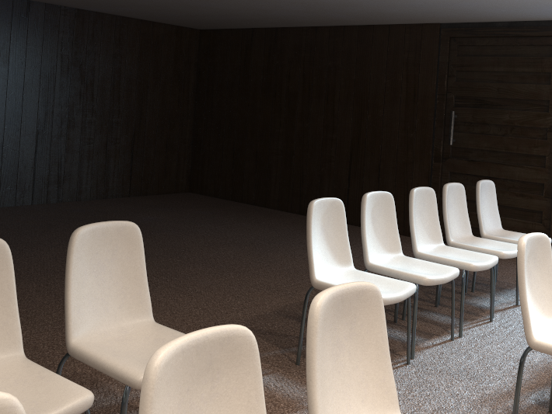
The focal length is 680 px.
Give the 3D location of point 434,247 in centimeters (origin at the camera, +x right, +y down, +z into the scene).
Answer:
(114, 28, 510)

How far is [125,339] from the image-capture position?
283cm

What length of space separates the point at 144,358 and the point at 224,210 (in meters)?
6.32

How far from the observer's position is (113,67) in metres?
8.82

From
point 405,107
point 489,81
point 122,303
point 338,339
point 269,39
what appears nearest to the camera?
point 338,339

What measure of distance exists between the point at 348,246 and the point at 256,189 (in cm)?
530

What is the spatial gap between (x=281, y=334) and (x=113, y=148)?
5356 mm

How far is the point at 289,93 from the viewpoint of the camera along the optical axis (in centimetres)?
897

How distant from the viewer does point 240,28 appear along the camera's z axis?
30.9ft

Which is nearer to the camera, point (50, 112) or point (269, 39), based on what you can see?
point (50, 112)

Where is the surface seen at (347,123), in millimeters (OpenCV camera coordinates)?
(883, -1039, 8446)

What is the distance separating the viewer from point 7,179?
793 cm

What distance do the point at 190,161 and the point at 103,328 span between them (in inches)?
295

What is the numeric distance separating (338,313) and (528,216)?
5646mm

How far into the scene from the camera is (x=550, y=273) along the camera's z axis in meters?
3.49

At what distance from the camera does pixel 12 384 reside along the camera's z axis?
2.33m

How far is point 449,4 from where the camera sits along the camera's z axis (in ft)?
20.4

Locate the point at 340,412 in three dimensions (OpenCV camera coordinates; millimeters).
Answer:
(188, 593, 2143)

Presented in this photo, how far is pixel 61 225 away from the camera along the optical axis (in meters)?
7.17

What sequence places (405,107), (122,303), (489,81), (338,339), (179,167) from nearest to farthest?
(338,339)
(122,303)
(489,81)
(405,107)
(179,167)

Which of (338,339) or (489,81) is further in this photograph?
(489,81)

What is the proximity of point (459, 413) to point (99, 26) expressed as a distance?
6.78 m

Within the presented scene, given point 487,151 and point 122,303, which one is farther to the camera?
point 487,151
